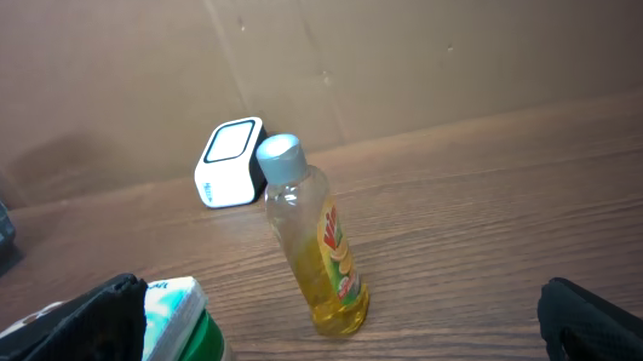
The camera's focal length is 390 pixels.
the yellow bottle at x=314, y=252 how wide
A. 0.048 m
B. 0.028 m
A

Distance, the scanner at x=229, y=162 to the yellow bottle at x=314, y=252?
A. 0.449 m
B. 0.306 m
B

